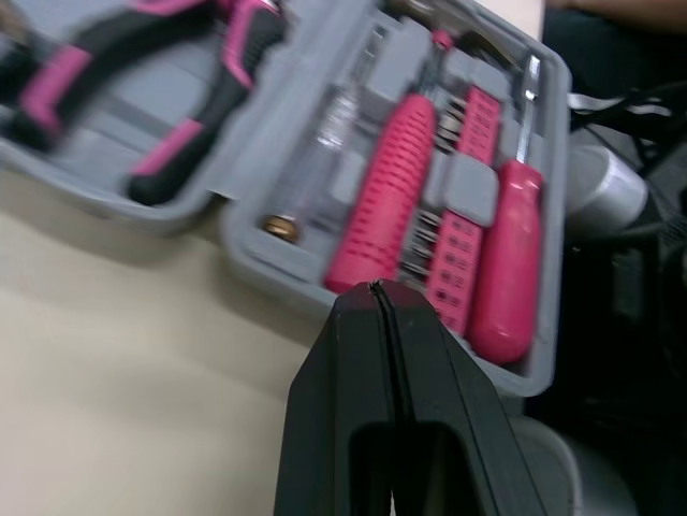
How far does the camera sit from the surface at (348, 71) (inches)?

6.5

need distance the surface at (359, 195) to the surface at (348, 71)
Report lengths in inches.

2.2

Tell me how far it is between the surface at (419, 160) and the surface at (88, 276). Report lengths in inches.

4.5

